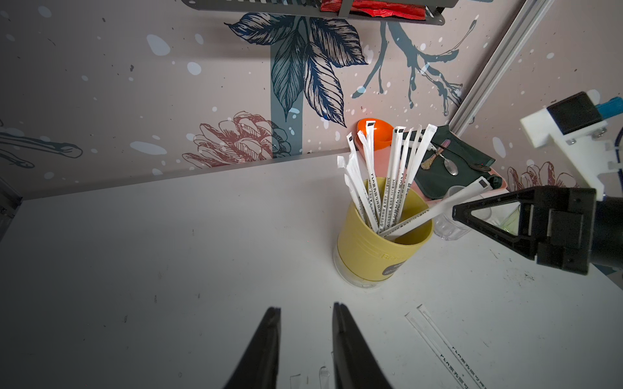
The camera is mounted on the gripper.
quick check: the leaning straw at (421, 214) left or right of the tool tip Right.
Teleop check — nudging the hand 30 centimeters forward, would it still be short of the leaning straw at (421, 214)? Nope.
